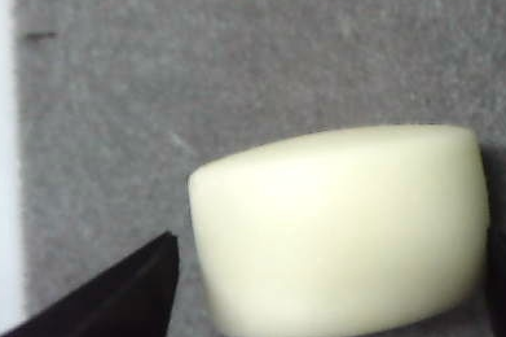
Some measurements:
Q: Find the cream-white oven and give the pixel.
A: I can't find the cream-white oven in this picture.
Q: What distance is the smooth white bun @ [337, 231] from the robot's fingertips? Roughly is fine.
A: Approximately 1 inch.
